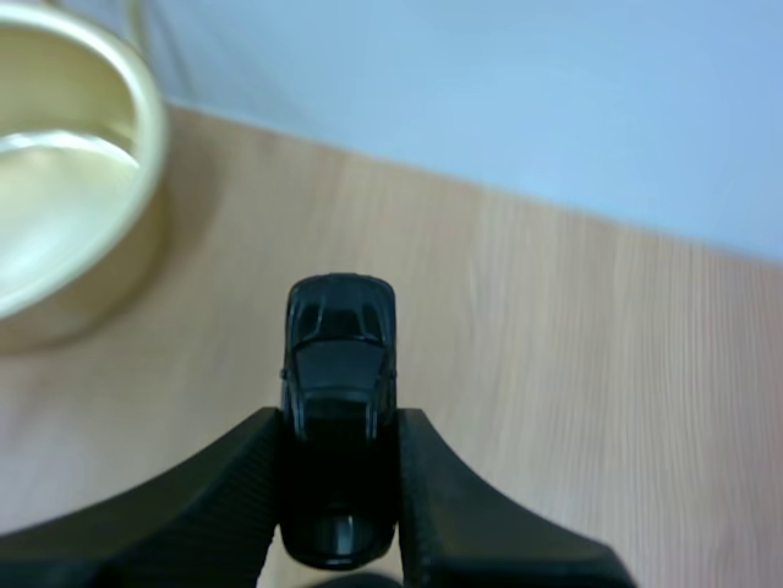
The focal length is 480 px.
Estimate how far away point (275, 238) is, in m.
0.243
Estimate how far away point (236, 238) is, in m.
0.242
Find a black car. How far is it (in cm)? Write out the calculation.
Location: (324, 330)
Edge pixels: (284, 422), (394, 422)
Size in the image = 394 − 284 = 110 px
Real size ≈ 2.5 cm
Depth = focal length × real size / size in the image = 480 × 2.5 / 110 = 10.9 cm
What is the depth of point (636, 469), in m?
0.213
